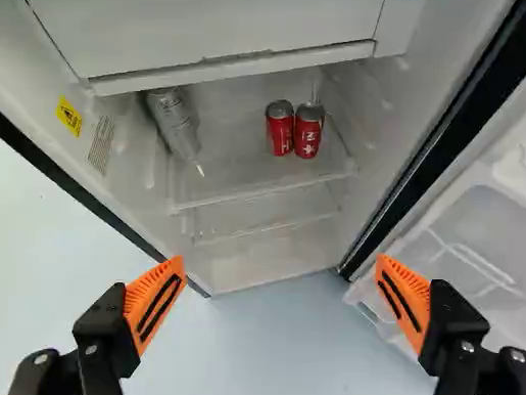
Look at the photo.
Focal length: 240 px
Suppose a fan blew on the fridge @ (449,61) from the side that faces the centre of the picture. Which way would it get pushed, right or left?
Answer: right
Which direction of camera yaw, left or right, would take the fridge @ (449,61) farther from the middle of the image?
Answer: left
